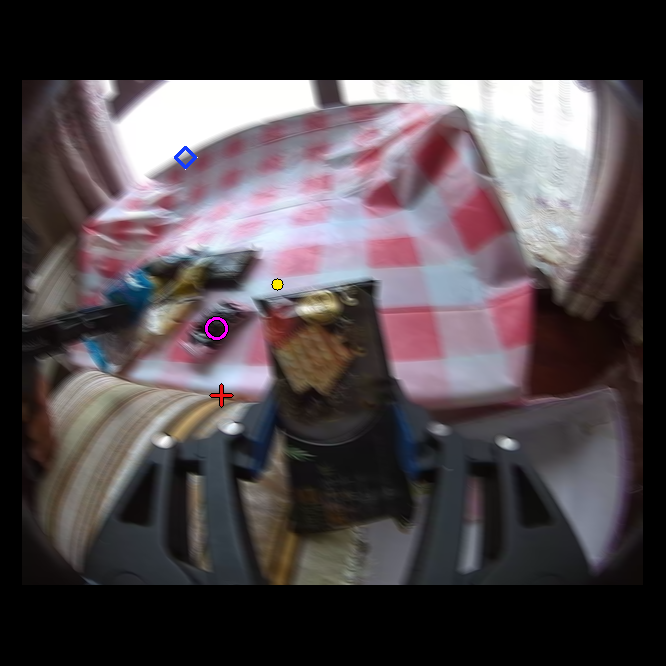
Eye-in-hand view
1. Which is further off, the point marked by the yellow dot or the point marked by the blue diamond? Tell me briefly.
That's the point marked by the blue diamond.
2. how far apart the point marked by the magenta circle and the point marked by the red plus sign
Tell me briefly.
The distance is about 0.065 m.
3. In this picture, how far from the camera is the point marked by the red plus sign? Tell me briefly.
Its depth is about 0.182 m.
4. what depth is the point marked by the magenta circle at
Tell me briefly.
0.210 m, roughly.
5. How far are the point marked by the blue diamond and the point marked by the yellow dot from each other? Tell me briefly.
Roughly 0.635 m in a straight line.
